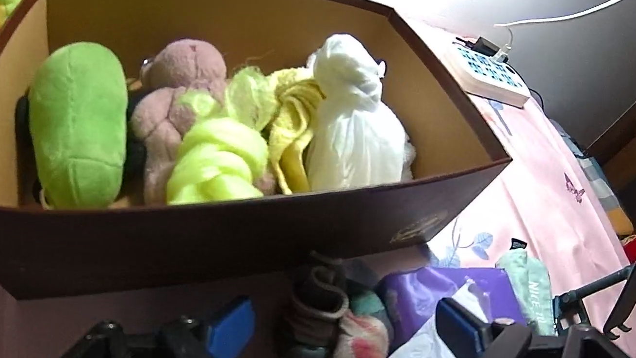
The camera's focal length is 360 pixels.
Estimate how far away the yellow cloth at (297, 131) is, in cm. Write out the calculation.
Physical span ≈ 3.0 cm
Edge pixels: (268, 131), (313, 131)
Span in the image = 313 - 268 = 45 px
Depth = focal length · physical span / span in the image = 360 · 3.0 / 45 = 24.0 cm
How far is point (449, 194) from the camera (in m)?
0.21
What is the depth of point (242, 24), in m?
0.27
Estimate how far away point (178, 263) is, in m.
0.16
